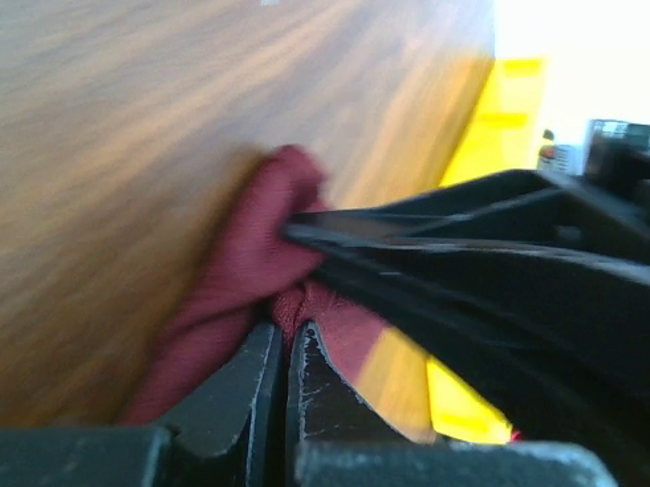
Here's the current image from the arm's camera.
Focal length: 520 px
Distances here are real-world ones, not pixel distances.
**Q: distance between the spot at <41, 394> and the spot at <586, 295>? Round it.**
11 centimeters or so.

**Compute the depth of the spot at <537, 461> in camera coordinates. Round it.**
It's roughly 3 centimeters from the lens.

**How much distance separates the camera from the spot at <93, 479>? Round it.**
That's 3 centimeters.

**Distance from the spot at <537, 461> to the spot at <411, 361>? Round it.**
About 35 centimeters, straight-line.

